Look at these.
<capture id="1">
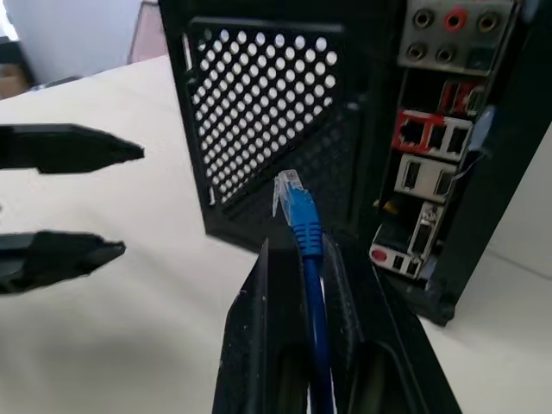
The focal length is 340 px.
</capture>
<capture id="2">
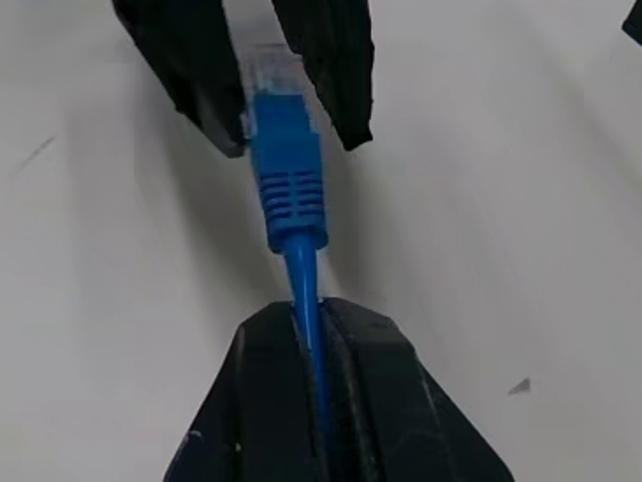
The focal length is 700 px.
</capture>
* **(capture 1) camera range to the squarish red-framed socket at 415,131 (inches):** 6.2
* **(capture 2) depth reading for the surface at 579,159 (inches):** 8.7
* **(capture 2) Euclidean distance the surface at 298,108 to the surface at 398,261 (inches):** 2.8
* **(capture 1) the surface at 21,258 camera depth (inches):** 5.4
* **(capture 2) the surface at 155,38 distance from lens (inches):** 5.0
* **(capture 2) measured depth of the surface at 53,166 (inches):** 7.8
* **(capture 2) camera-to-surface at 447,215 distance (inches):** 7.9
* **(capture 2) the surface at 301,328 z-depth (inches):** 3.6
